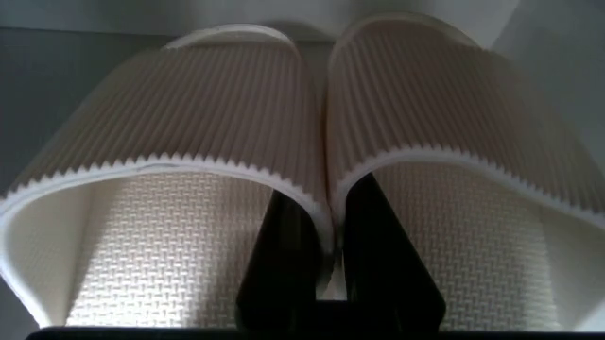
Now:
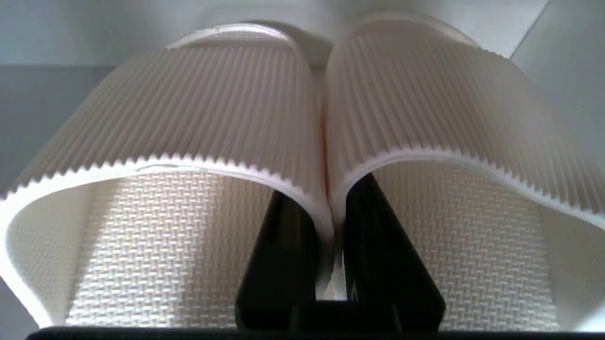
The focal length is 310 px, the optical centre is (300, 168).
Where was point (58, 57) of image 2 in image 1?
[105, 24]
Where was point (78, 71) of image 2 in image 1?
[122, 37]
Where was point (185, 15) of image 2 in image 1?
out of view
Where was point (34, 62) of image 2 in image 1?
[84, 29]
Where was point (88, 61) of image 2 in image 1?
[131, 30]
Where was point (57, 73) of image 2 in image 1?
[104, 38]
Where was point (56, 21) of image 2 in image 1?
out of view
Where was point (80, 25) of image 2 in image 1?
out of view
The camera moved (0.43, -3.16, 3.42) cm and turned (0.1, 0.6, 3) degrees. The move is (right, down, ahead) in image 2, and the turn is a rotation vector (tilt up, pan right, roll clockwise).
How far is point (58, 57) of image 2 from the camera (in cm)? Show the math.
Same point in image 1: (105, 24)
Lens distortion: small
Without the rotation = (105, 24) rotated by (-0.1, -0.6, -3) degrees = (93, 34)
Disparity in x = 93 − 58 = 35 px
Pixels from centre = 93 − 300 = -207 px
Depth = (focal length × move right − pixels from centre × move ahead) / disparity = (310 × 0.43 − (-207) × 3.42) / 35 = (133.3 − (-707.94)) / 35 = 841.24 / 35 = 24.0 cm
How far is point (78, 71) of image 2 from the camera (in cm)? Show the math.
Same point in image 1: (122, 37)
Lens distortion: small
Without the rotation = (122, 37) rotated by (-0.1, -0.6, -3) degrees = (111, 46)
Disparity in x = 111 − 78 = 33 px
Pixels from centre = 111 − 300 = -189 px
Depth = (focal length × move right − pixels from centre × move ahead) / disparity = (310 × 0.43 − (-189) × 3.42) / 33 = (133.3 − (-646.38)) / 33 = 779.68 / 33 = 23.6 cm
